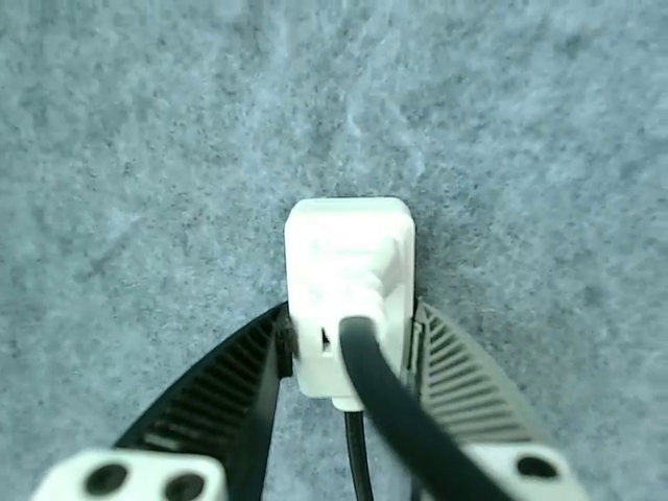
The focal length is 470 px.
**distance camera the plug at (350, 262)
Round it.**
11 cm.

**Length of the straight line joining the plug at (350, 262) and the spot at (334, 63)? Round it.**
5 cm.

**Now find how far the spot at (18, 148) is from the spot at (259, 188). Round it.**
7 cm.

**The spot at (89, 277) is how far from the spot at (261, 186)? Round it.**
6 cm.

